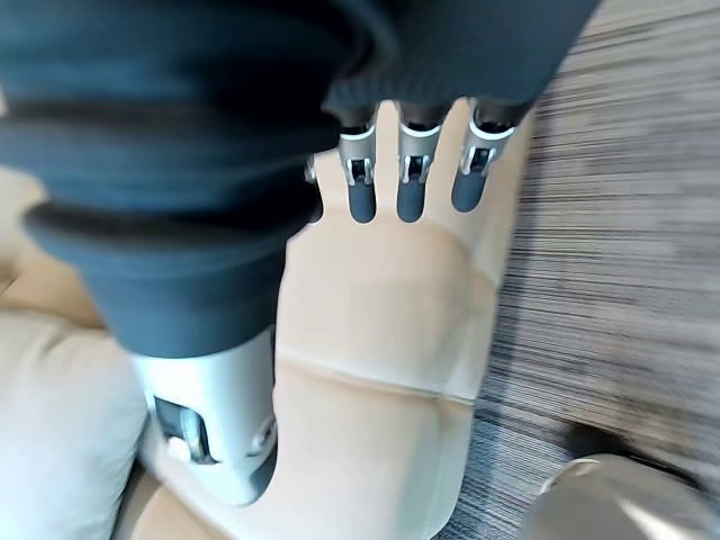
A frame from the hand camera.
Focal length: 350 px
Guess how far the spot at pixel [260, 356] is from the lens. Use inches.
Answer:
3.4 in
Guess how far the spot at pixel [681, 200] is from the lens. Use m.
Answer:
0.614 m
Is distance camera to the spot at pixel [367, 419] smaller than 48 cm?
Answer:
Yes
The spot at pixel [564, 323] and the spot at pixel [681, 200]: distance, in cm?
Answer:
29.1 cm
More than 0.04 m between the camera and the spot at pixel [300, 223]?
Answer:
Yes
